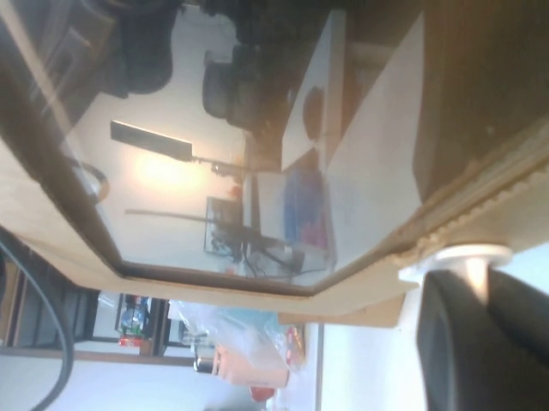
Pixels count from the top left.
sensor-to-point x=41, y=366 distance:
267.2 centimeters
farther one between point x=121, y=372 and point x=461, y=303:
point x=121, y=372
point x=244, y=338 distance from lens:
112.6 centimeters
